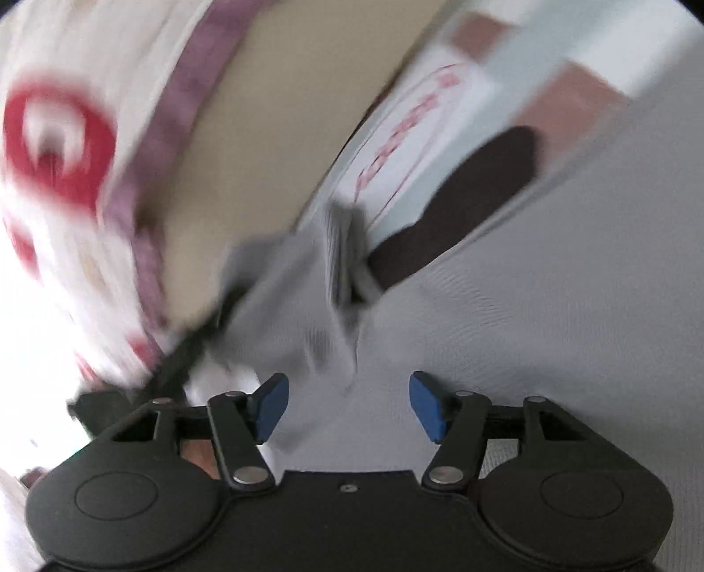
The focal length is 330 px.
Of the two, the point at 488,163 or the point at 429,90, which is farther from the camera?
the point at 429,90

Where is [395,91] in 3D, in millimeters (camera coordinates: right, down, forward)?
(42, -186, 272)

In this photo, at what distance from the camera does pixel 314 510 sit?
0.047 metres

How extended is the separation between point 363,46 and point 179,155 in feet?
0.715

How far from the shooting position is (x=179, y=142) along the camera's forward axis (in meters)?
0.281

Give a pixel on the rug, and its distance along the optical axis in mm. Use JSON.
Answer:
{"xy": [521, 51], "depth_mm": 158}

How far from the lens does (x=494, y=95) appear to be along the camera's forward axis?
0.180 meters

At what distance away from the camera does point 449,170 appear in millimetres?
210

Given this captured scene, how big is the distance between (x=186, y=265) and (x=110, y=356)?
0.560 m

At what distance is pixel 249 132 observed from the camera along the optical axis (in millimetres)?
296

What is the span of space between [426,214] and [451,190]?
0.026 m

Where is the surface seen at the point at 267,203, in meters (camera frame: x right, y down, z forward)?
(-0.102, -0.101, 0.382)

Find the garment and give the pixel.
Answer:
(552, 317)

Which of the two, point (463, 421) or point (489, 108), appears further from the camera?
point (489, 108)

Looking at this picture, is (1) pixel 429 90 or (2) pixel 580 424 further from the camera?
(1) pixel 429 90

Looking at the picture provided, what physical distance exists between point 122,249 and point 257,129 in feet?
0.950

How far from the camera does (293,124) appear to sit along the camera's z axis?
0.295 metres

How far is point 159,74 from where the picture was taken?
0.696 ft

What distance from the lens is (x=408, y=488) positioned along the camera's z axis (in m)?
0.053
